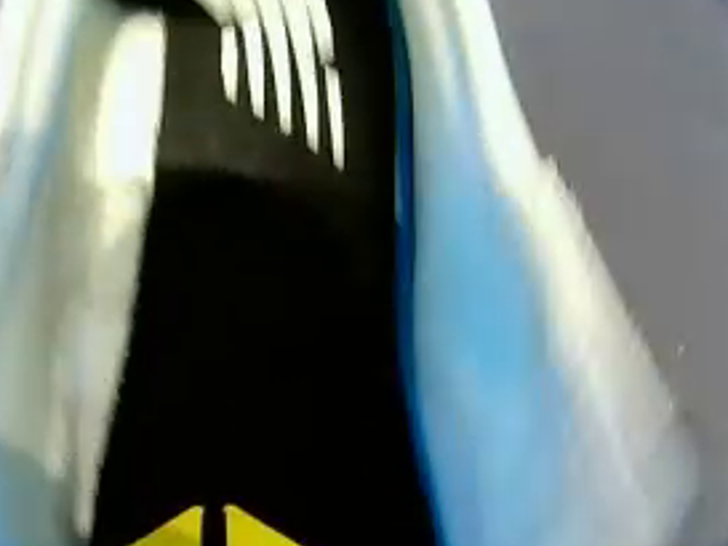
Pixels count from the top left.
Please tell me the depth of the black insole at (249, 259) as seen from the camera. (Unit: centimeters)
15.2
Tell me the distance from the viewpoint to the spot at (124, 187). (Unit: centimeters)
14.8
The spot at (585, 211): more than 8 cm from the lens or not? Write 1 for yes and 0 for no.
1
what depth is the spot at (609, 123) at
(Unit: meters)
0.186
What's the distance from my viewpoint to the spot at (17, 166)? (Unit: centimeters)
13.8
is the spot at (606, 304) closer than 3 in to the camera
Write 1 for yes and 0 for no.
0
